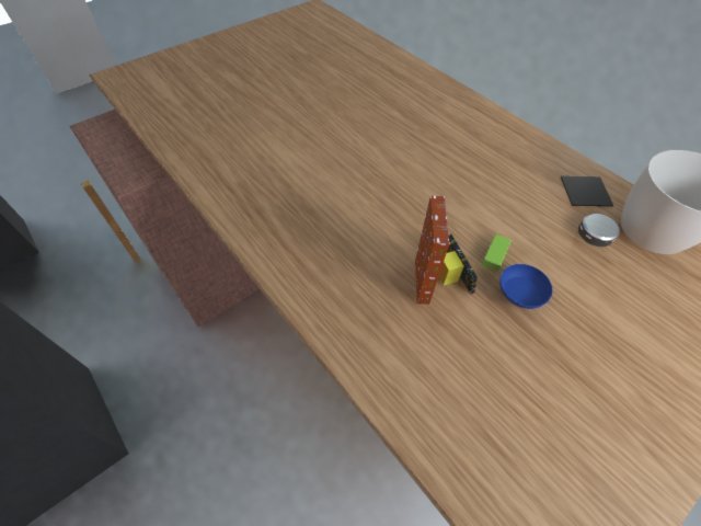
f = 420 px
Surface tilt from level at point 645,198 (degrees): 87
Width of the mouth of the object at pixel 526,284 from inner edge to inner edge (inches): 4.3
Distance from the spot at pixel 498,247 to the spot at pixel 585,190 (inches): 14.1
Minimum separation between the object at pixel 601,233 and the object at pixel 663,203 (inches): 1.0
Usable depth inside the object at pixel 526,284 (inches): 1.1
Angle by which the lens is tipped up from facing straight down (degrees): 36
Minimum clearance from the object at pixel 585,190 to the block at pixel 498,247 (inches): 9.5
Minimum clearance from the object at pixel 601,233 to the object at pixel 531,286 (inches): 7.4
